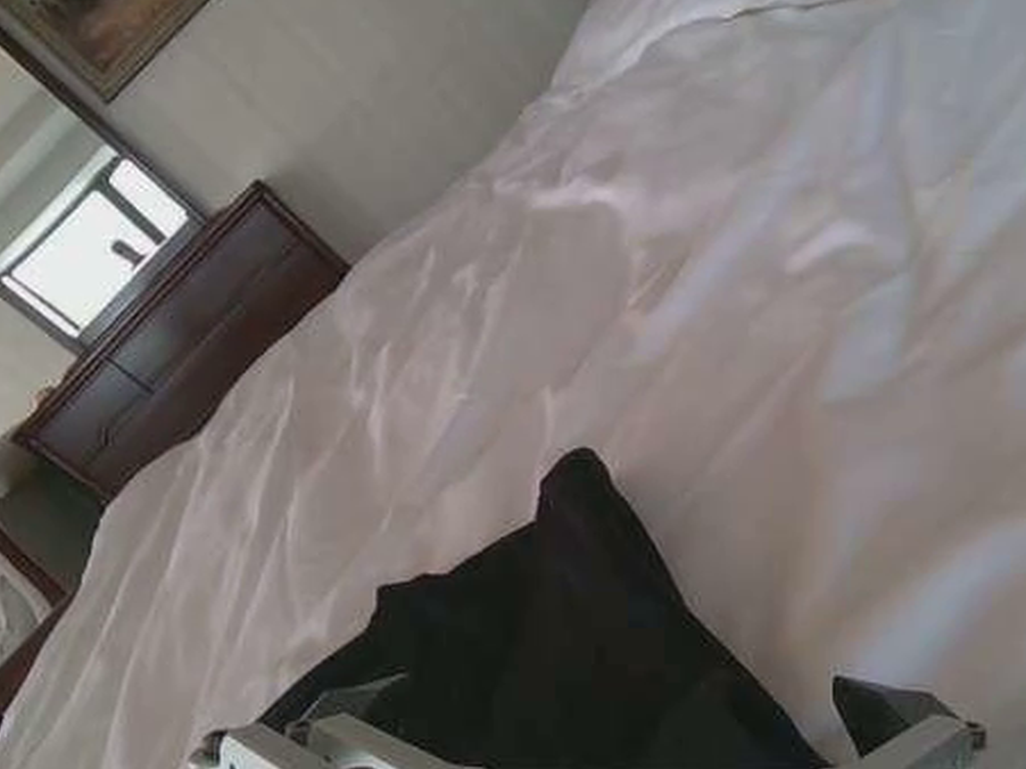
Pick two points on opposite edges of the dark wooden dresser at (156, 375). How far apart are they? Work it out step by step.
Physical size: about 110.6 cm
Edges: (67, 469), (301, 224)
Size in pixels = sqrt((301 - 67)^2 + (469 - 224)^2) = 339 px
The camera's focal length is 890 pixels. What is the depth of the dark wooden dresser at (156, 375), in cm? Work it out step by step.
Depth = focal length * physical size / size in pixels = 890 * 110.6 / 339 = 290.4 cm
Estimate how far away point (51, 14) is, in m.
2.89
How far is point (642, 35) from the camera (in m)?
1.02
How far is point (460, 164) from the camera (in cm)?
341.2
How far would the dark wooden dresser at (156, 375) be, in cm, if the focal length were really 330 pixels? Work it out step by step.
Depth = focal length * physical size / size in pixels = 330 * 110.6 / 339 = 107.7 cm
